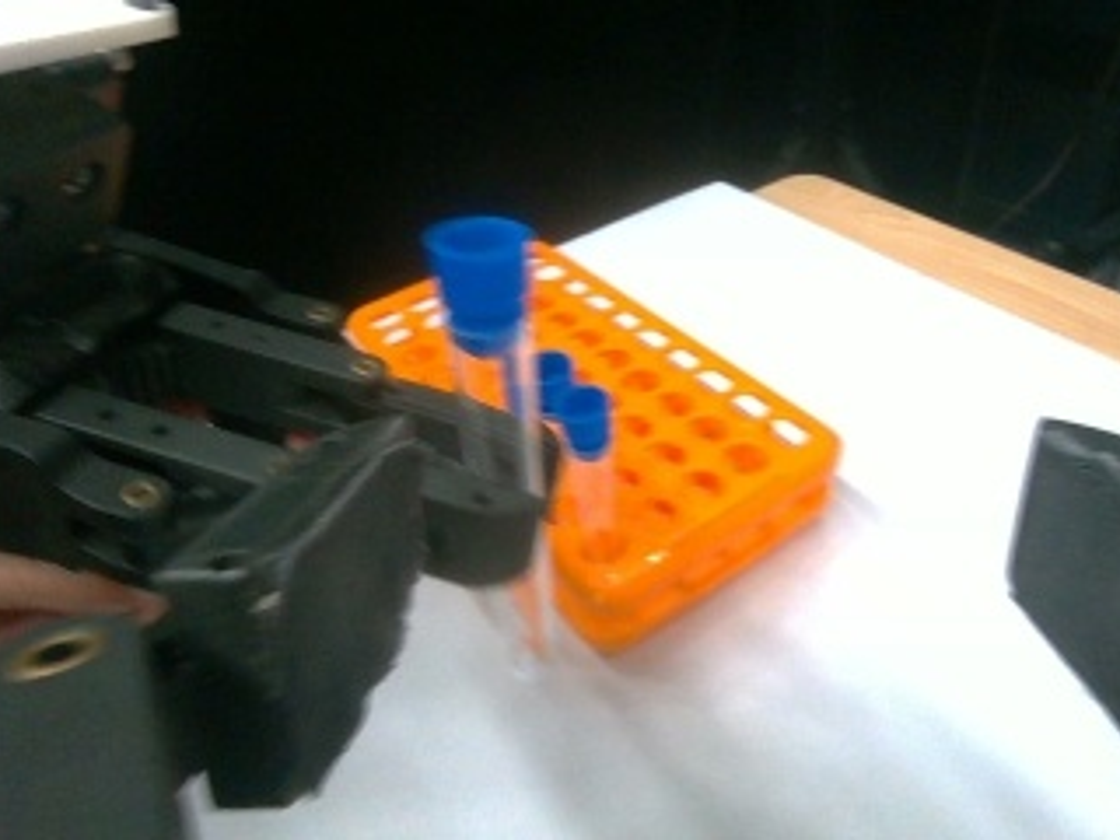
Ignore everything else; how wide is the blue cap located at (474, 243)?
roughly 1.4cm

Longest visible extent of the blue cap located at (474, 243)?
It's about 2.3cm long.

